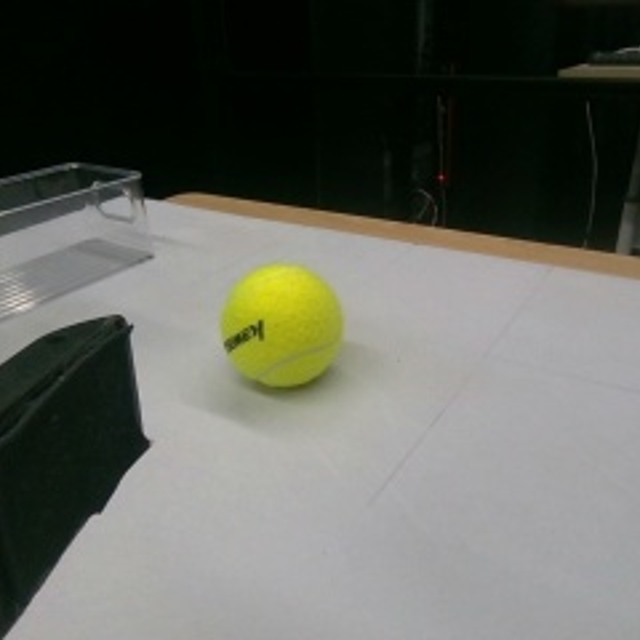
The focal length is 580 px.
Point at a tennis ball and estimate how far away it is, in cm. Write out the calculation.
Pixel: (281, 321)
Opposite edges: (222, 325), (342, 325)
Apparent size = 342 - 222 = 120 px
Actual size ≈ 6.1 cm
Distance = focal length × actual size / apparent size = 580 × 6.1 / 120 = 29.5 cm
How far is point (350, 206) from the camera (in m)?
1.600
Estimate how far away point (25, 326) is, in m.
0.397
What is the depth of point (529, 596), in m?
0.201
